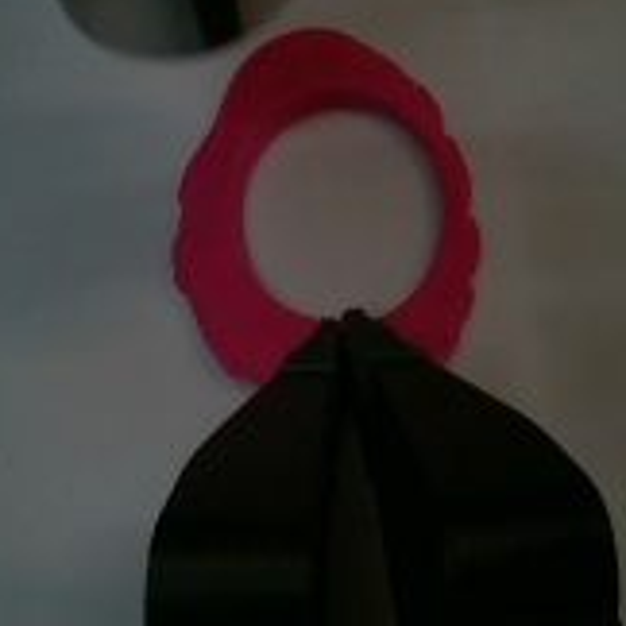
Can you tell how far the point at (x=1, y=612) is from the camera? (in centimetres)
14.0
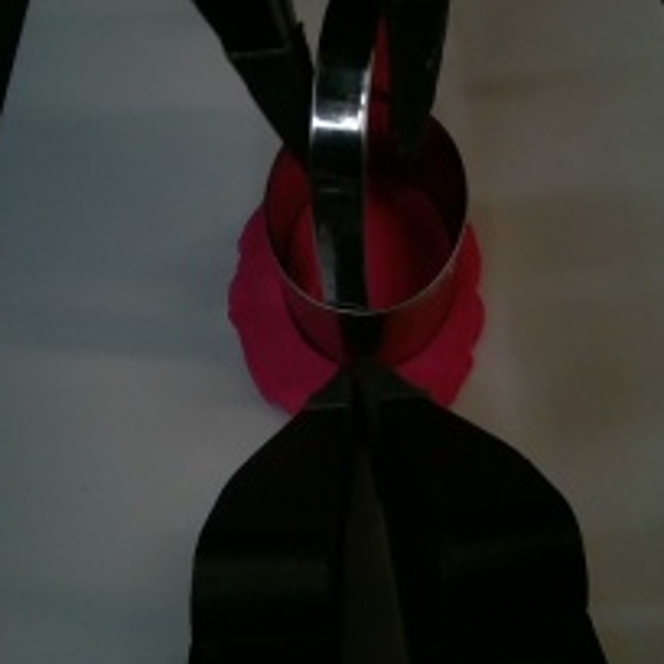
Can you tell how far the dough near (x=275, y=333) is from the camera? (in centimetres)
14.7
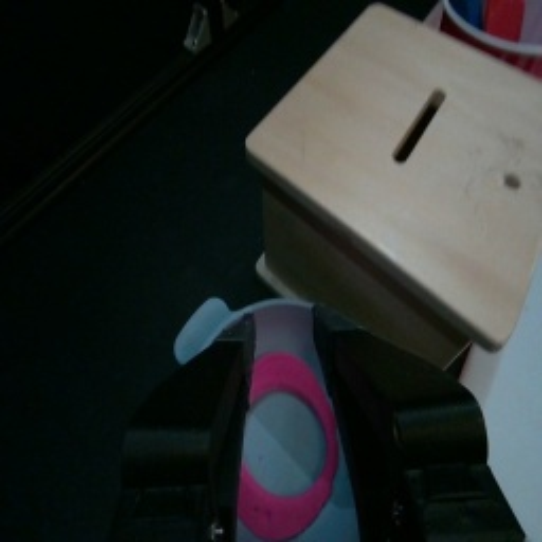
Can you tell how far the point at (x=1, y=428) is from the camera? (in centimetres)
23.1
